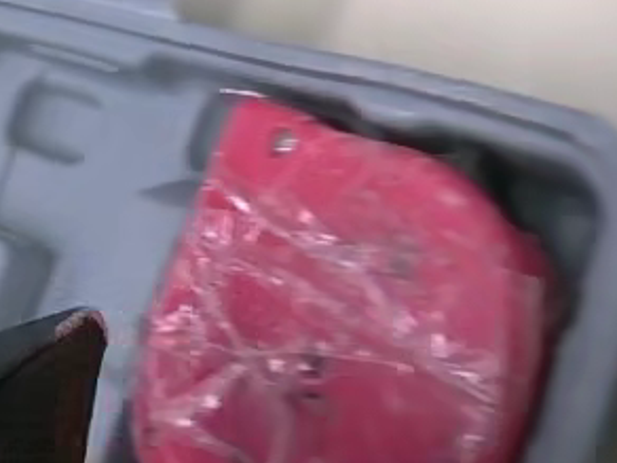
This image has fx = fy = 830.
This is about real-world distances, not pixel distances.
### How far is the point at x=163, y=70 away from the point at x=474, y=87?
2 inches.

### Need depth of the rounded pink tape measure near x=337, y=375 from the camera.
4 inches.

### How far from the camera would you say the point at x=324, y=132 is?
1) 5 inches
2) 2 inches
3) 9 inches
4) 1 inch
1) 5 inches

